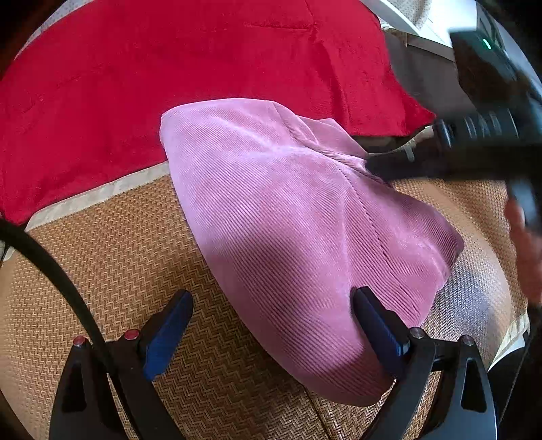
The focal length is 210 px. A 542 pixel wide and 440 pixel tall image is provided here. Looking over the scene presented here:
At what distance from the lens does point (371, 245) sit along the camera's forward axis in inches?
5.09

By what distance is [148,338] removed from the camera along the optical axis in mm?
66

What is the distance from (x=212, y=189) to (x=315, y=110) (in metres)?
0.32

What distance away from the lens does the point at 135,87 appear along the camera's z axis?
0.23 metres

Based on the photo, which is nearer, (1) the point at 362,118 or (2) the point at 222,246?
(2) the point at 222,246

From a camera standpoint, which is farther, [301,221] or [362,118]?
[362,118]

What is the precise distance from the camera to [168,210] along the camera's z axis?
0.708 feet

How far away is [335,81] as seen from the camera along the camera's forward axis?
34.0 centimetres

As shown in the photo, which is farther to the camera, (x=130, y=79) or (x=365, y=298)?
(x=130, y=79)

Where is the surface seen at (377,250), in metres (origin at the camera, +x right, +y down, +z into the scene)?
(0.074, 0.013, 0.128)

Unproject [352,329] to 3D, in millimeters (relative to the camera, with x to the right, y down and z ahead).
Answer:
(44, 52, 95)

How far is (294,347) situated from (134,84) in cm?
41.3

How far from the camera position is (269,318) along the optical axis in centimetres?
10.3

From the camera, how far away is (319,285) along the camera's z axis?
0.353 ft

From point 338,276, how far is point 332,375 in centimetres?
5.7

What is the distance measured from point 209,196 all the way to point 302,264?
0.07 meters

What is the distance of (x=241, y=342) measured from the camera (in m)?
0.14

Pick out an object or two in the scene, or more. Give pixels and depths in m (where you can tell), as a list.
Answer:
- pink corduroy garment (297, 230): 0.120 m
- woven straw mat (111, 270): 0.165 m
- black cable (50, 270)
- red blanket (169, 67): 0.242 m
